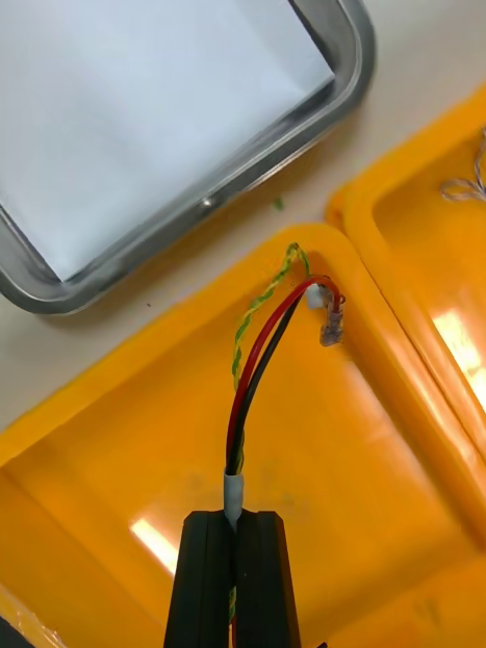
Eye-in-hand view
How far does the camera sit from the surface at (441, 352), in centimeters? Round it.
23 cm
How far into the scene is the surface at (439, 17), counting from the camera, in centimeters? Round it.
24 cm
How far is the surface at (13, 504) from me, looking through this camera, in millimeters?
293 mm
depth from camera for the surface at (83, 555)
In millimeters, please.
320 mm
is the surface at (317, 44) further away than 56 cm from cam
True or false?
False
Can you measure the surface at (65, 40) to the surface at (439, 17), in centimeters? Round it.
22 cm
